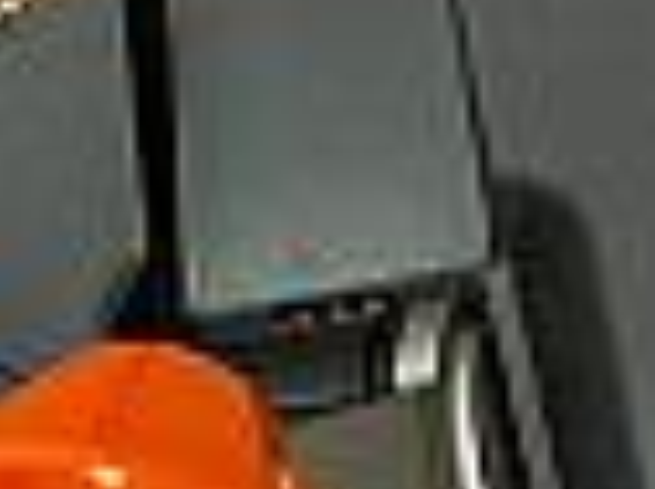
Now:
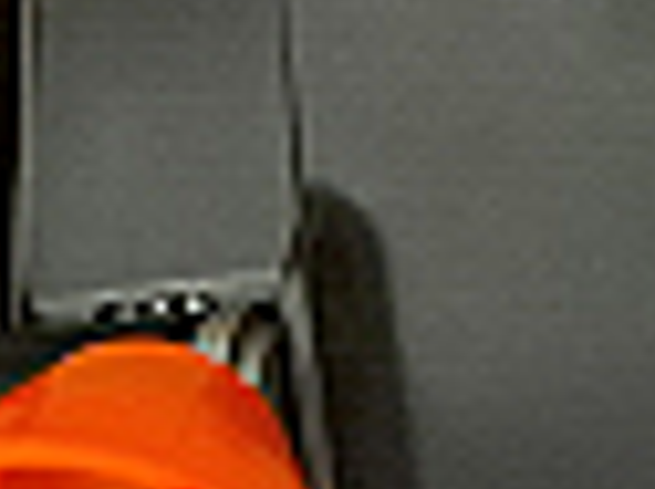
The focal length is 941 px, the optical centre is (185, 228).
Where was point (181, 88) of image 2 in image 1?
[343, 81]
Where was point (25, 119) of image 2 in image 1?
[181, 125]
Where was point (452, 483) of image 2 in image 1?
out of view
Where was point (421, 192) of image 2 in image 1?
[625, 171]
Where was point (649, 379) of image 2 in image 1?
out of view
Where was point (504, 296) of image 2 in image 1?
out of view
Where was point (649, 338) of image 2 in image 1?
out of view
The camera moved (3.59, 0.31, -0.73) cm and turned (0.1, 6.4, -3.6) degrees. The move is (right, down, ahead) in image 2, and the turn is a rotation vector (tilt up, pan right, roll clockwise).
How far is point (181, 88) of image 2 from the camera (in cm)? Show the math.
Same point in image 1: (343, 81)
Lens distortion: small
Corrected for the turn = (343, 81) rotated by (-0.1, -6.4, 3.6) degrees = (245, 91)
Parallax in x = 245 - 181 = 64 px
Pixels from centre = 245 - 185 = 60 px
Depth = (focal length * move right - pixels from centre * move ahead) / parallax = (941 * 3.59 - 60 * (-0.73)) / 64 = (3378.19 - (-43.8)) / 64 = 3421.99 / 64 = 53.5 cm
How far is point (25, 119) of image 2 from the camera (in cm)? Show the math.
Same point in image 1: (181, 125)
Lens distortion: small
Corrected for the turn = (181, 125) rotated by (-0.1, -6.4, 3.6) degrees = (82, 123)
Parallax in x = 82 - 25 = 57 px
Pixels from centre = 82 - 185 = -103 px
Depth = (focal length * move right - pixels from centre * move ahead) / parallax = (941 * 3.59 - (-103) * (-0.73)) / 57 = (3378.19 - 75.19) / 57 = 3303 / 57 = 57.9 cm
